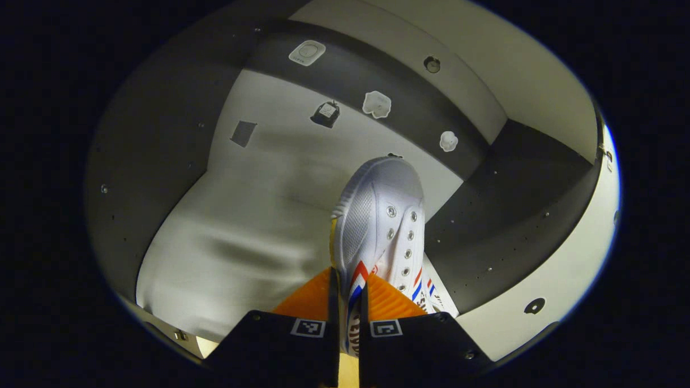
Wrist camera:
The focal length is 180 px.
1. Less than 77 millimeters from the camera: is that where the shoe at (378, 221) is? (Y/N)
N
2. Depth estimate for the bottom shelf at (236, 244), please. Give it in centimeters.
17.6 centimeters
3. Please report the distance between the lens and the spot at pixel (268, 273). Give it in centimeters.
16.7 centimeters
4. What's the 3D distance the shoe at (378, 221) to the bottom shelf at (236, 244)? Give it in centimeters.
16.5 centimeters
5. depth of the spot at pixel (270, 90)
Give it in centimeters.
20.0 centimeters
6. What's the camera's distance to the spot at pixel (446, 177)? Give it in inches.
13.3 inches
